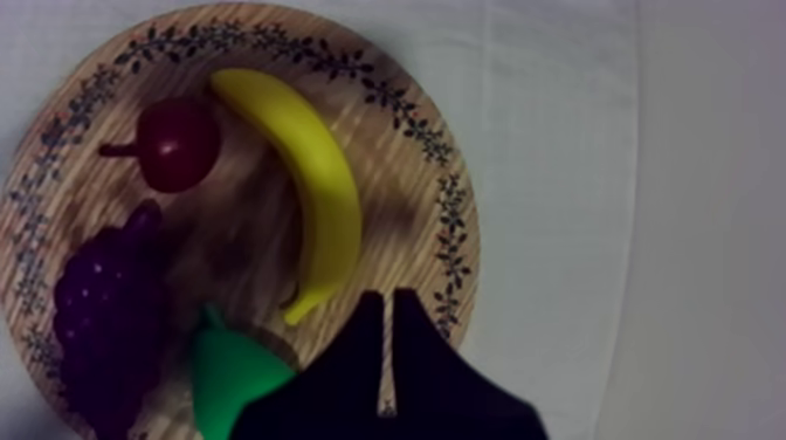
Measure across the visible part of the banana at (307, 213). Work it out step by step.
Actual size: about 12.8 cm
Edge pixels: (263, 72), (333, 293)
Apparent size = sqrt((333 - 263)^2 + (293 - 72)^2) = 232 px
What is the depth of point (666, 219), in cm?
38.6
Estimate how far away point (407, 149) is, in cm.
28.3
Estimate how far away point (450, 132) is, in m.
0.293
